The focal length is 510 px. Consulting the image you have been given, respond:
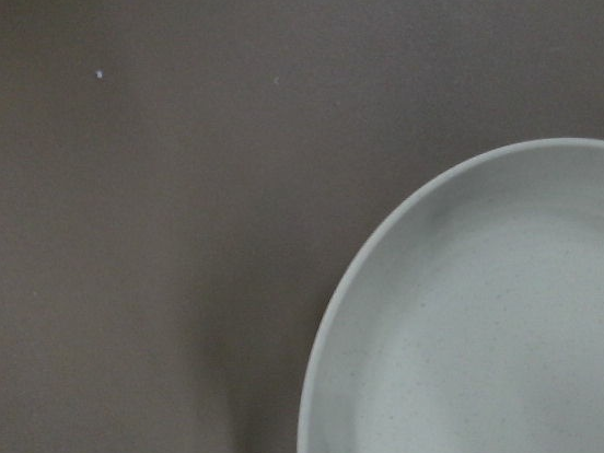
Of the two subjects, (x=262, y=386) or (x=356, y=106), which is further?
(x=356, y=106)

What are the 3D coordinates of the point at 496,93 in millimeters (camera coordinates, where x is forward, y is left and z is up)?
(203, -77, 53)

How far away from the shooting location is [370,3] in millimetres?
200

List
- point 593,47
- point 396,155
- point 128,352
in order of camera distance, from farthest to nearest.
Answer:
1. point 593,47
2. point 396,155
3. point 128,352

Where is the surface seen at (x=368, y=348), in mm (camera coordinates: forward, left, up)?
(174, -23, -42)

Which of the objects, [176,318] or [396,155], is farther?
[396,155]

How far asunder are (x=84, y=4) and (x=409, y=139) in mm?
125

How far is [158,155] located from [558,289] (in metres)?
0.155

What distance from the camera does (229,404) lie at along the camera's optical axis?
0.556 ft

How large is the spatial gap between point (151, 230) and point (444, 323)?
0.108 metres

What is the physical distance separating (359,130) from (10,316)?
0.441 feet

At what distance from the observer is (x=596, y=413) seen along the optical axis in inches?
7.28

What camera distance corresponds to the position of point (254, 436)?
0.555ft

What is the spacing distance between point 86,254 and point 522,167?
15.5 cm

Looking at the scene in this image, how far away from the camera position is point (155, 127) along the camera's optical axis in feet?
0.588

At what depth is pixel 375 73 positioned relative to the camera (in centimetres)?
19.6

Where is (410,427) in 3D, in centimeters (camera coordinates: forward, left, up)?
(17.4, -3.8, -7.0)

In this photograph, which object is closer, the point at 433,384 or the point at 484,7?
the point at 433,384

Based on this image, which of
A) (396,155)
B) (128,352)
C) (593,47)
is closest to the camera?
(128,352)

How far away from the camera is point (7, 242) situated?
0.166 metres

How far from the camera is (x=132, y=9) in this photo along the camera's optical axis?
0.604 feet

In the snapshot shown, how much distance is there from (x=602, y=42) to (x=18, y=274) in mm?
243

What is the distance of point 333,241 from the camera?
183mm
